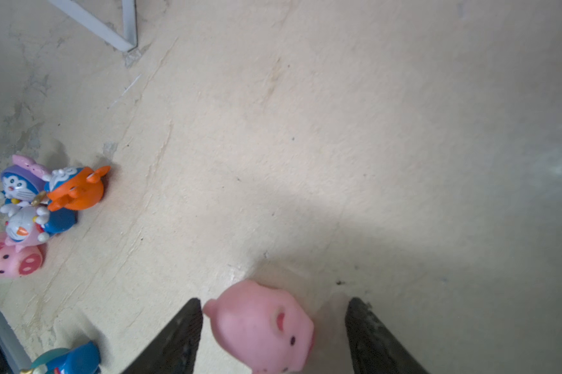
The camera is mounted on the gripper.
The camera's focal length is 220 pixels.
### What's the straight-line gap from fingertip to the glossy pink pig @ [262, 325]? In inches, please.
0.4 inches

